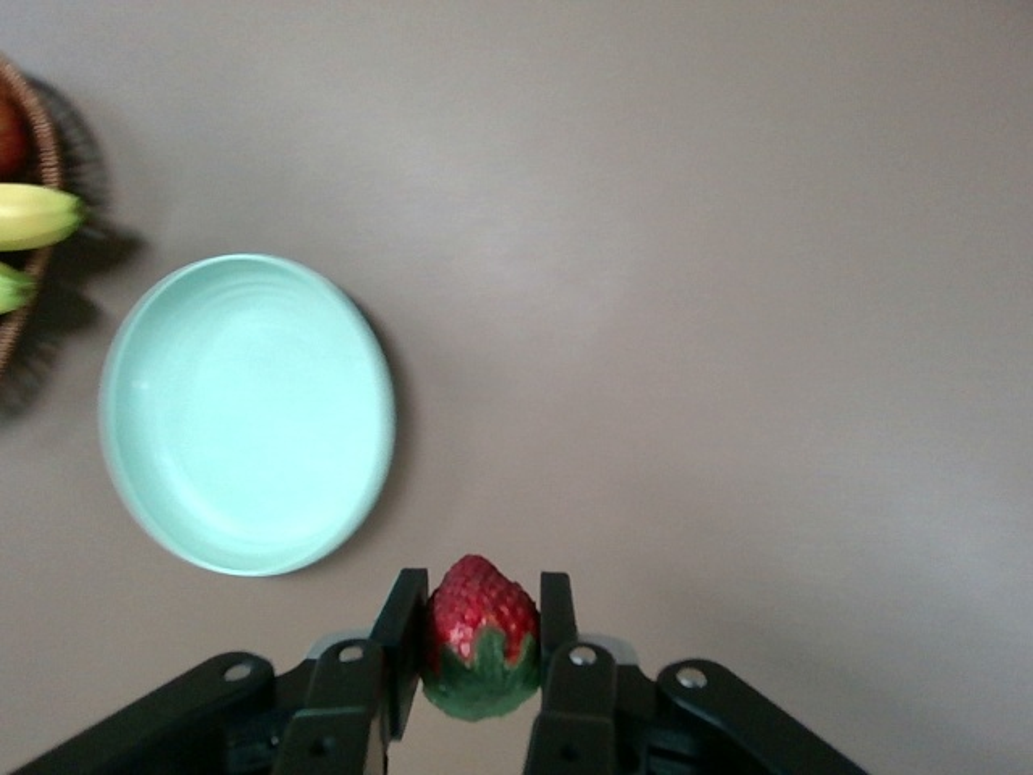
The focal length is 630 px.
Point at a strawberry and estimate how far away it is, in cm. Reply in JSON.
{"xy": [481, 617], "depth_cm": 13.4}
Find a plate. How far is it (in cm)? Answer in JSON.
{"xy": [249, 404], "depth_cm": 40.4}
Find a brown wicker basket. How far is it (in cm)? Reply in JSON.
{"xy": [44, 165], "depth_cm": 39.2}
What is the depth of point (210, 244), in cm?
41.2
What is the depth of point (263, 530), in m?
0.399
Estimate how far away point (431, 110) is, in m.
0.377
